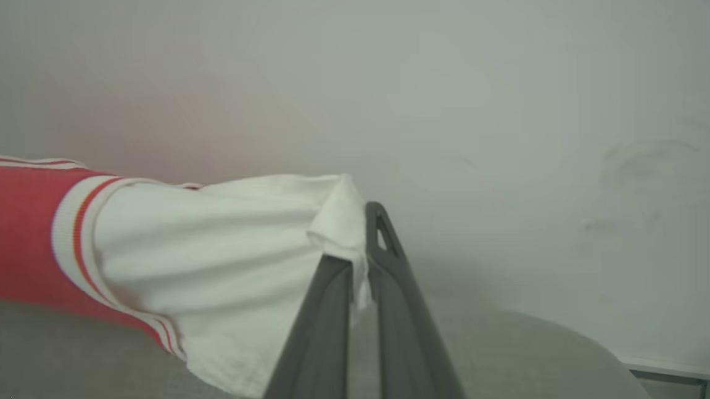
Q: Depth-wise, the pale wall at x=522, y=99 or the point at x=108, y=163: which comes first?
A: the pale wall at x=522, y=99
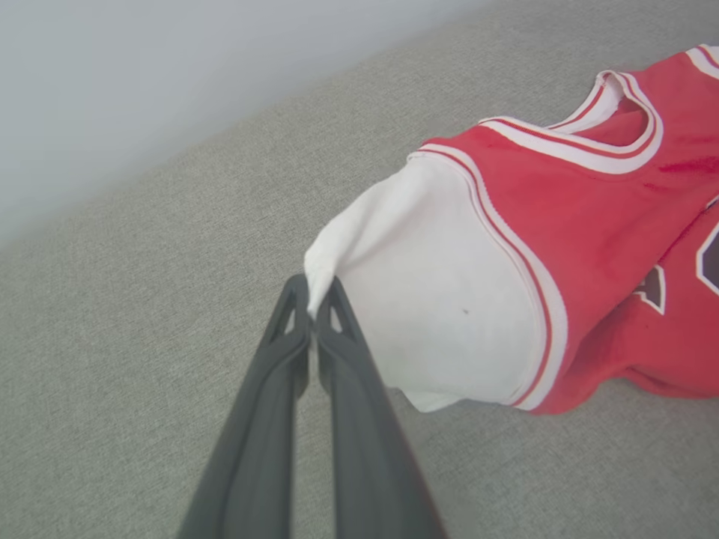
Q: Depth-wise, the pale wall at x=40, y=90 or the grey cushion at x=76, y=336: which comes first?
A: the grey cushion
